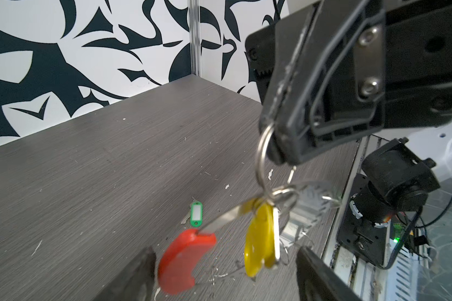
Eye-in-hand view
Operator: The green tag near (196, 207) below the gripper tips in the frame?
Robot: no
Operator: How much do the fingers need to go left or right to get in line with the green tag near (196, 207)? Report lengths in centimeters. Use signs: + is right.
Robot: -5.1
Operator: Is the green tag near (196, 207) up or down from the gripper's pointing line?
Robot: down
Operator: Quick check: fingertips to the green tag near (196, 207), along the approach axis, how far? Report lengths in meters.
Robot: 0.217
